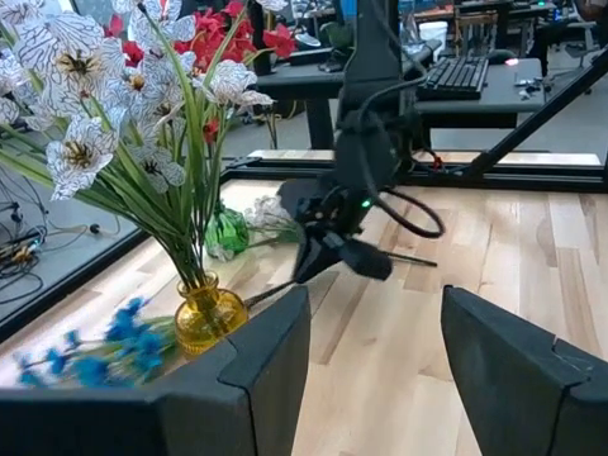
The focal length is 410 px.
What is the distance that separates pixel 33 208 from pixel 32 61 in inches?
154.70

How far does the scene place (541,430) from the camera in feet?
0.196

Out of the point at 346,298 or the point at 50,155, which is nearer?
the point at 50,155

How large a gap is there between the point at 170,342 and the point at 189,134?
0.955 ft

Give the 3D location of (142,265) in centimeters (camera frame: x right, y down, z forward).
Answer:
(-24.2, 5.7, 64.1)

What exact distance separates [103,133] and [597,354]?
1.396 ft

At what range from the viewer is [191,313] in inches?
13.57

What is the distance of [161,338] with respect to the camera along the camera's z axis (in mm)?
465

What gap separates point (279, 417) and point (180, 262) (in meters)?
0.258

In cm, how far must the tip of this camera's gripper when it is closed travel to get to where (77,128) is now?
13.2

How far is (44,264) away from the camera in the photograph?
2.726m

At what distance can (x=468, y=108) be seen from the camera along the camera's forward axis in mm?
951

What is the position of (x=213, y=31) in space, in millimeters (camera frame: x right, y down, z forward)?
(-54, -118, 252)

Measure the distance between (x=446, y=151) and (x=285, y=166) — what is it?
1.115 feet

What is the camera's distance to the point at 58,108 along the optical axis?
0.549 feet

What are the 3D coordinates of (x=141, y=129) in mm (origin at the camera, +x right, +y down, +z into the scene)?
(-89, -54, 235)

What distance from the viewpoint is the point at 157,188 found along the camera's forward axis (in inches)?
9.96

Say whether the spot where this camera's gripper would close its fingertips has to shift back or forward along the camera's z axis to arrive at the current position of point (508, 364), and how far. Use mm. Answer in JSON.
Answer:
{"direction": "back", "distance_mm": 39}

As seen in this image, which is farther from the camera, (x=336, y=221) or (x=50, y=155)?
(x=336, y=221)

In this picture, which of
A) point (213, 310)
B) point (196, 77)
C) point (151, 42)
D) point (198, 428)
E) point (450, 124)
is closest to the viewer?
point (198, 428)

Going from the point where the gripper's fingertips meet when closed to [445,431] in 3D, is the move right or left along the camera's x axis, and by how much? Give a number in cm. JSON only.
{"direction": "right", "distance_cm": 9.5}

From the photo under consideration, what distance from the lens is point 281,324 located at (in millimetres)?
81

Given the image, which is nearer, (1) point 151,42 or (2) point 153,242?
(1) point 151,42

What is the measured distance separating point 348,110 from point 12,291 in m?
2.743

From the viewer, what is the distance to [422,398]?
1.161 ft

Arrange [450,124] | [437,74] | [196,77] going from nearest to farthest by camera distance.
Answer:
[196,77] → [450,124] → [437,74]

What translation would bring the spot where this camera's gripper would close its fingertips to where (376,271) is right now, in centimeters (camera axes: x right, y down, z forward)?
(6.0, 2.8, 33.6)
